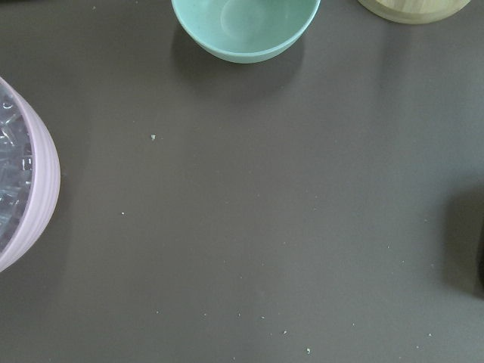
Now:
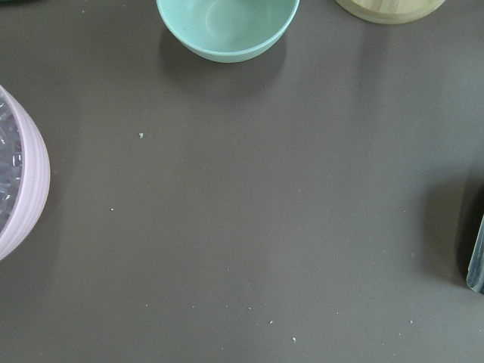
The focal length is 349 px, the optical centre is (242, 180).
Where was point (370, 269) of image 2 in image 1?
[388, 280]
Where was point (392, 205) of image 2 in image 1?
[412, 213]
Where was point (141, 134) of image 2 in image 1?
[153, 136]
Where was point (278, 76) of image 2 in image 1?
[295, 78]
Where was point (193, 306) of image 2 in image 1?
[205, 314]
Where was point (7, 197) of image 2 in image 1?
[17, 201]
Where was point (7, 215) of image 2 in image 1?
[17, 220]
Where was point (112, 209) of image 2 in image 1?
[123, 213]
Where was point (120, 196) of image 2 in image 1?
[131, 199]
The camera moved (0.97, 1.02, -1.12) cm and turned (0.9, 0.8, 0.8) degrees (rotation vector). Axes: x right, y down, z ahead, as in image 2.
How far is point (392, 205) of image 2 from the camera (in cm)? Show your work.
Match in image 1: (412, 213)
Lens distortion: small
Without the rotation = (412, 213) rotated by (-0.9, -0.8, -0.8) degrees = (407, 216)
Parallax in x = 407 - 392 = 15 px
Pixels from centre = 407 - 242 = 165 px
Depth = (focal length × move right - pixels from centre × move ahead) / parallax = (349 × 0.97 - 165 × (-1.12)) / 15 = (338.53 - (-184.8)) / 15 = 523.33 / 15 = 34.9 cm
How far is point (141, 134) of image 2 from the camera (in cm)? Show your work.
Match in image 1: (153, 136)
Lens distortion: small
Without the rotation = (153, 136) rotated by (-0.9, -0.8, -0.8) degrees = (147, 143)
Parallax in y = 143 - 134 = 9 px, too small to triangulate
Depth by eye ≈ 36.6 cm
